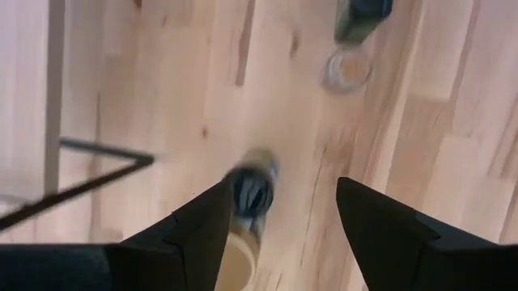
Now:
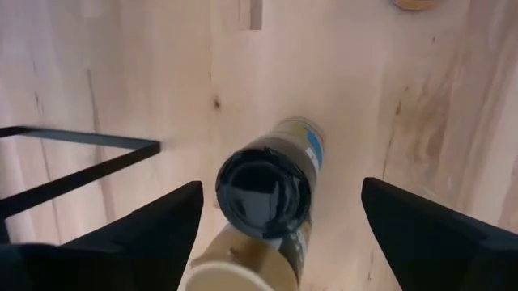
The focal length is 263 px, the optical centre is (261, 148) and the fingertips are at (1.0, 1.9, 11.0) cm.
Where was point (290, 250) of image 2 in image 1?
[257, 233]
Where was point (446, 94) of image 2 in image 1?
[352, 142]
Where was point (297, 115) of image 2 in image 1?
[261, 146]
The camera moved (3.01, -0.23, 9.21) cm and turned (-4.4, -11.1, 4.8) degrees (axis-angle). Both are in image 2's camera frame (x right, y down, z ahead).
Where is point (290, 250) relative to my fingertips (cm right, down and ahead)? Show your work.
In image 1: (257, 233)
Lens distortion: small
Without the rotation = (257, 233) rotated by (4.4, 11.1, -4.8) degrees = (314, 210)
Parallax in y = 210 - 250 = -40 px
Pixels from centre = 210 - 148 = 62 px
Depth = (focal length × move down - pixels from centre × move ahead) / parallax = (263 × (-0.23) - 62 × 9.21) / (-40) = (-60.49 - 571.02) / (-40) = -631.51 / (-40) = 15.8 cm
Right of the camera = (x - centre x) × depth / focal length = (290 - 261) × 15.8 / 263 = 1.7 cm
Down from the camera = (y - centre y) × depth / focal length = (250 - 148) × 15.8 / 263 = 6.1 cm
Offset = (right, down, depth) - fingertips = (1.7, 6.1, 15.8) - (1.0, 1.9, 11.0) = (0.7, 4.2, 4.8) cm
Is that point where the fingertips would close? no
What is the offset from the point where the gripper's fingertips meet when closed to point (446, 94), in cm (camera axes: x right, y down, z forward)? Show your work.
In image 1: (352, 142)
Lens distortion: small
Without the rotation = (352, 142) rotated by (4.4, 11.1, -4.8) degrees = (413, 110)
Parallax in x = 413 - 446 = -33 px
Pixels from centre = 413 - 261 = 152 px
Depth = (focal length × move right - pixels from centre × move ahead) / parallax = (263 × 3.01 - 152 × 9.21) / (-33) = (791.63 - 1399.92) / (-33) = -608.29 / (-33) = 18.4 cm
Right of the camera ≈ 13.1 cm
Down from the camera ≈ -3.8 cm
Offset = (right, down, depth) - fingertips = (13.1, -3.8, 18.4) - (1.0, 1.9, 11.0) = (12.1, -5.7, 7.4) cm
Is that point where the fingertips would close? no
